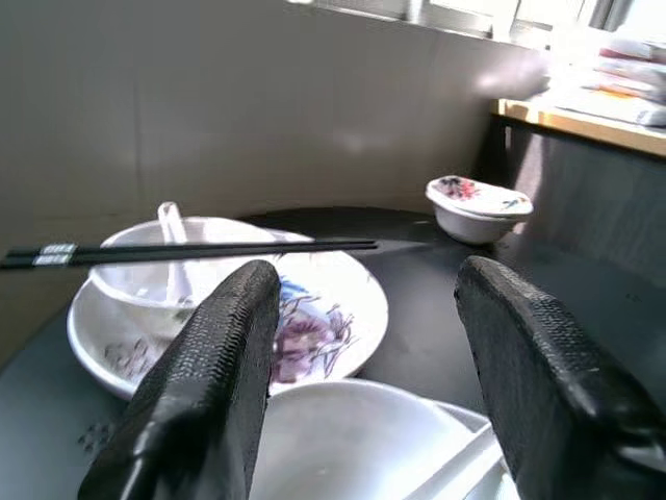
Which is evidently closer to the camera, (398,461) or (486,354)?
(486,354)

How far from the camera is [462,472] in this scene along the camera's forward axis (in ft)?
0.63

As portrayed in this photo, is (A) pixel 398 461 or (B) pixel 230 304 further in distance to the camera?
(A) pixel 398 461

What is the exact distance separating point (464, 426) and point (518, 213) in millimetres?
394

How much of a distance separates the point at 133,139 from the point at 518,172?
1.963 feet

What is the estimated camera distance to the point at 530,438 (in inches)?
2.61

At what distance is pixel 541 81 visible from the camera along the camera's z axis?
79.7 cm

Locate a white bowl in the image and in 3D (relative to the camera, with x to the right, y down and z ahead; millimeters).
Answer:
(359, 439), at (13, 94, 202)

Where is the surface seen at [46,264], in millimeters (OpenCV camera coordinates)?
(-182, 12, 266)

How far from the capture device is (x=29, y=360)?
27.8cm

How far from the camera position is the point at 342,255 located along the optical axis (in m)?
0.38

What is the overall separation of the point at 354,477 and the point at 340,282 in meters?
0.18

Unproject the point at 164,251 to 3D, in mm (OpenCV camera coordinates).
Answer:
(-118, 5, 295)

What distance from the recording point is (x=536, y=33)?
2.787 feet

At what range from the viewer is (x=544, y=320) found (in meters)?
0.07

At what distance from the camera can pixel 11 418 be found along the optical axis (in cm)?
23.8

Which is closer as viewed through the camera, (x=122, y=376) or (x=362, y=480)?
(x=362, y=480)

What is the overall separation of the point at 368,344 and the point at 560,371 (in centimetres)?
22.3
